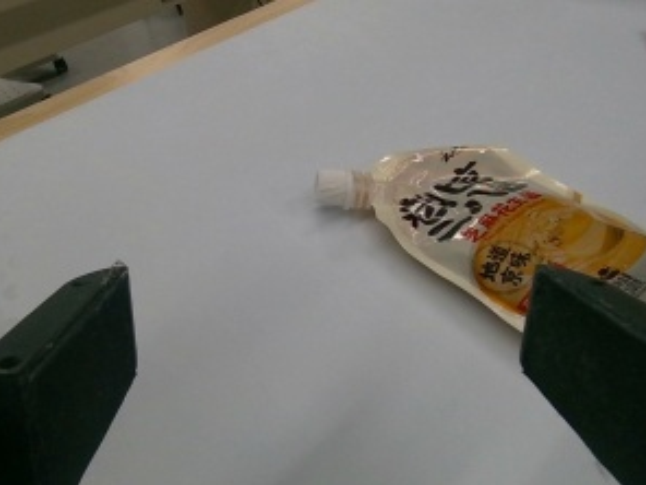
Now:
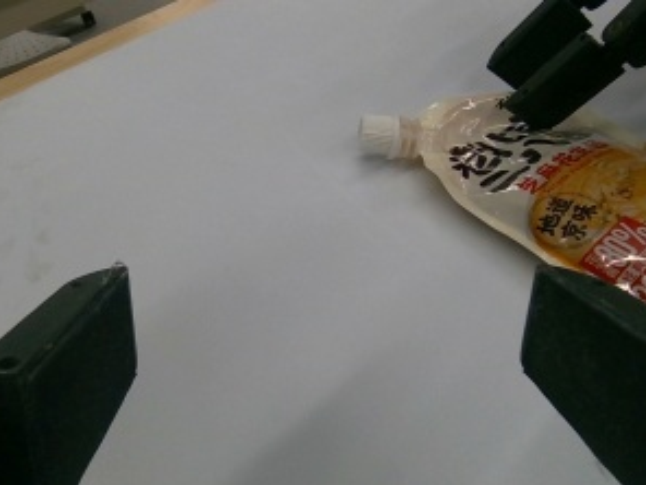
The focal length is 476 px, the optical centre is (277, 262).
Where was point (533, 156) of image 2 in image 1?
[475, 206]
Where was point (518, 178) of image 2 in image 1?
[462, 227]
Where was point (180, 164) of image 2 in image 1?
[146, 217]
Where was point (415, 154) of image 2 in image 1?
[368, 205]
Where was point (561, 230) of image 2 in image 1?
[501, 276]
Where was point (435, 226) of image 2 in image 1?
[388, 273]
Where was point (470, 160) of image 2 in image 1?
[419, 210]
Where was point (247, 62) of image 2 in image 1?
[212, 117]
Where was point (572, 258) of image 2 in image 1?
[512, 303]
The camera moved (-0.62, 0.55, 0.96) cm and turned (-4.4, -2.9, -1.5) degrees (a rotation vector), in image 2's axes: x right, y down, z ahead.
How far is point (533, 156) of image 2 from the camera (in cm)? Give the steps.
Match in image 1: (475, 206)
Lens distortion: small
Without the rotation = (475, 206) rotated by (4.4, 2.9, 1.5) degrees = (508, 173)
Shift in x = 508 - 533 = -25 px
Pixels from centre = 508 - 277 = 231 px
Depth = (focal length × move right - pixels from centre × move ahead) / shift = (476 × (-0.62) - 231 × 0.96) / (-25) = (-295.12 - 221.76) / (-25) = -516.88 / (-25) = 20.7 cm
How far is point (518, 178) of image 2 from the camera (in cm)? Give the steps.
Match in image 1: (462, 227)
Lens distortion: small
Without the rotation = (462, 227) rotated by (4.4, 2.9, 1.5) degrees = (493, 194)
Shift in x = 493 - 518 = -25 px
Pixels from centre = 493 - 277 = 216 px
Depth = (focal length × move right - pixels from centre × move ahead) / shift = (476 × (-0.62) - 216 × 0.96) / (-25) = (-295.12 - 207.36) / (-25) = -502.48 / (-25) = 20.1 cm
